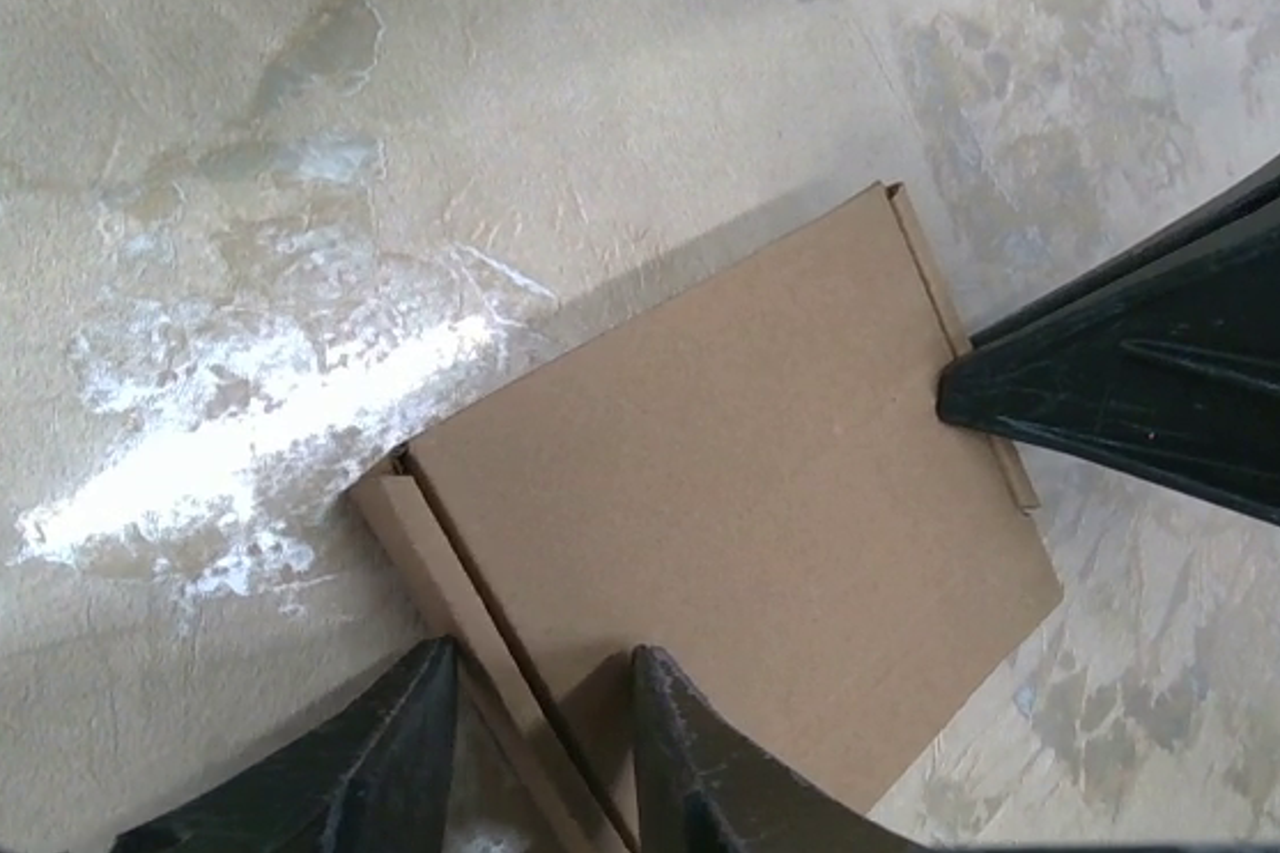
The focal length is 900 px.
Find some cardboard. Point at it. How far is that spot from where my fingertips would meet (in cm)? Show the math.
Where the fingertips would meet: pixel (541, 663), depth ≈ 14.8 cm
Cardboard: pixel (731, 486), depth ≈ 16.3 cm
Ahead = object depth - fingertip depth = 16.3 - 14.8 = 1.5 cm
Right of the fingertips ≈ 3.4 cm
Down from the fingertips ≈ -3.0 cm
Straight-line distance = √(ahead² + right² + down²) = √(1.5² + 3.4² + (-3.0)²) = 4.8 cm
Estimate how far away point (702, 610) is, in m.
0.157
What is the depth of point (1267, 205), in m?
0.161
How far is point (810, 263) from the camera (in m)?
0.179
